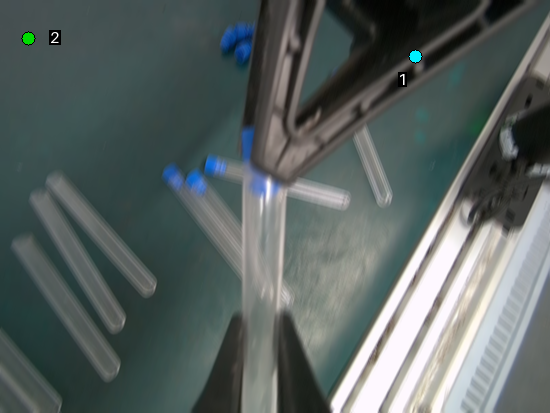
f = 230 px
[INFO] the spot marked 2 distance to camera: 24 cm
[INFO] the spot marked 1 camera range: 6 cm
